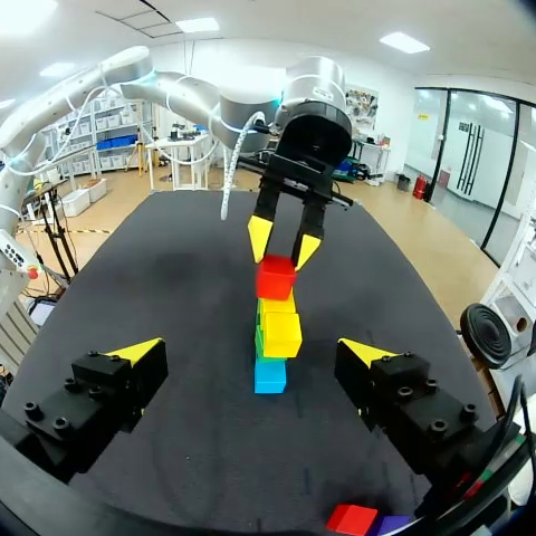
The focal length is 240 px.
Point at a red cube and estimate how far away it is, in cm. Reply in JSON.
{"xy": [275, 276], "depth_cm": 20.8}
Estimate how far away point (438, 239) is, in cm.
231.3
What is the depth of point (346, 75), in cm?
318.3
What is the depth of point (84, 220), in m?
2.13
